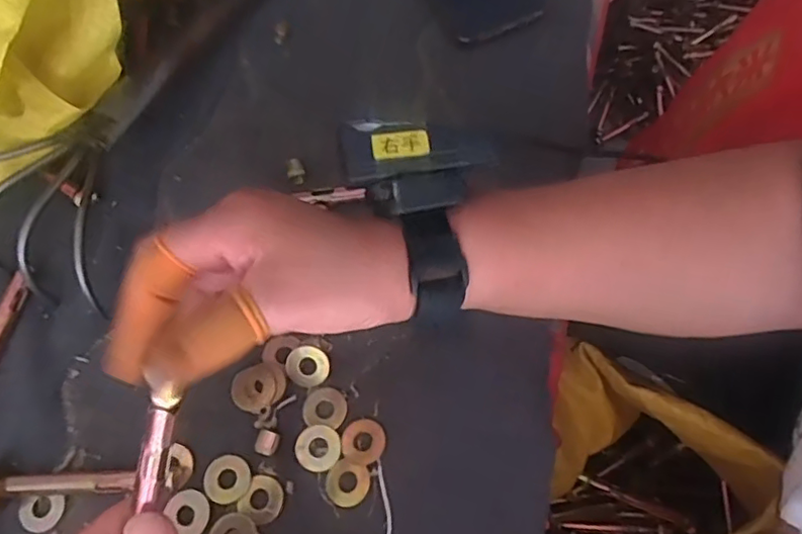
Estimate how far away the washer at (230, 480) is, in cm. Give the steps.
Endpoints: (227, 454), (227, 505)
Real size ≈ 2.8 cm
Apparent size = 505 - 454 = 51 px
Focal length ≈ 580 px
Depth = focal length · real size / apparent size = 580 · 2.8 / 51 = 31.8 cm
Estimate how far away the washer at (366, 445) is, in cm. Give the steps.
Endpoints: (363, 418), (363, 466)
Real size ≈ 2.6 cm
Apparent size = 466 - 418 = 48 px
Depth = focal length · real size / apparent size = 580 · 2.6 / 48 = 31.4 cm
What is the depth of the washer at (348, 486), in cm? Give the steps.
Endpoints: (347, 459), (347, 508)
Real size ≈ 2.6 cm
Apparent size = 508 - 459 = 49 px
Depth = focal length · real size / apparent size = 580 · 2.6 / 49 = 30.8 cm
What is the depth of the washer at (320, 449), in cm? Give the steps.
Endpoints: (317, 424), (317, 474)
Real size ≈ 2.7 cm
Apparent size = 474 - 424 = 50 px
Depth = focal length · real size / apparent size = 580 · 2.7 / 50 = 31.3 cm
